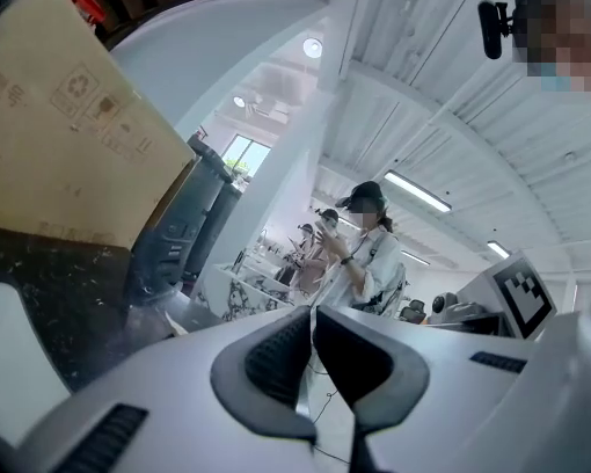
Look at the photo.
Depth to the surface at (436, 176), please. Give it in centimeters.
202.4 cm

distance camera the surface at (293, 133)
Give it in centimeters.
139.3 cm

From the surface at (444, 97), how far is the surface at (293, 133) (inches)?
60.5 in

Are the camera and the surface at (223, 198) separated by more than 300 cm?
No

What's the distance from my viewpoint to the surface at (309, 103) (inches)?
56.7 in

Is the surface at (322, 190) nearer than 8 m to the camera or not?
Yes

